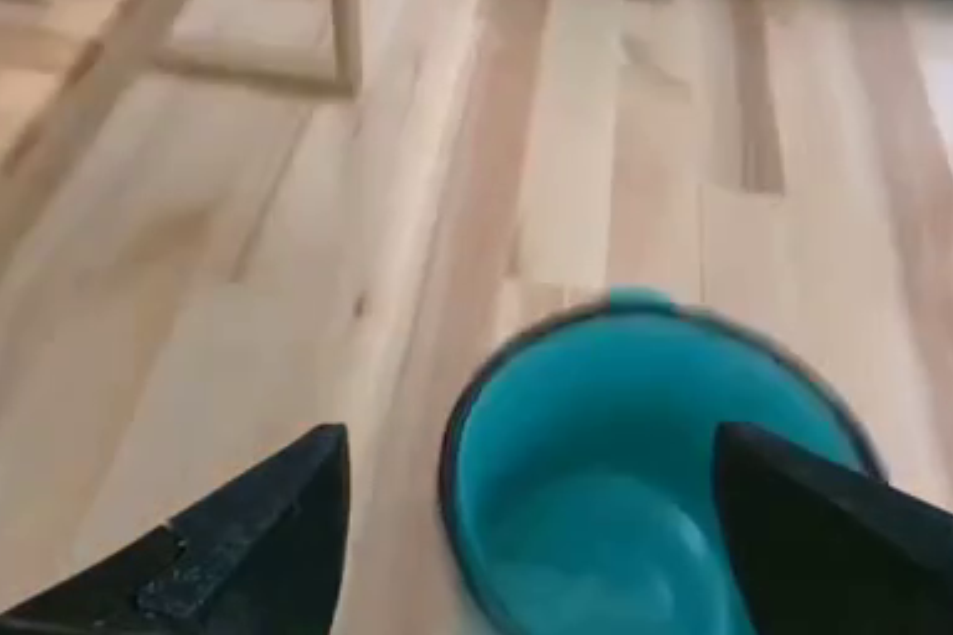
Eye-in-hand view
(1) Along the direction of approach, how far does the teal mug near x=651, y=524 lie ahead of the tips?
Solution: About 0.148 m.
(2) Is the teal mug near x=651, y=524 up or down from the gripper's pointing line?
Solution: Down.
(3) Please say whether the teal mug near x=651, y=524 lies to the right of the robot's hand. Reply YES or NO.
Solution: YES.
